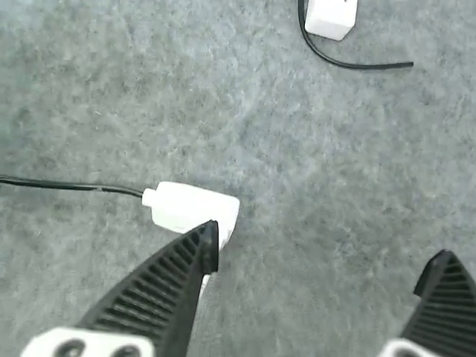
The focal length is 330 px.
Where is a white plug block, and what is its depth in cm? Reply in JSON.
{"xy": [331, 18], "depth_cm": 22.6}
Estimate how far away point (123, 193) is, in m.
0.21
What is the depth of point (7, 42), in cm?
21.3
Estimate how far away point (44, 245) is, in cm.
20.5
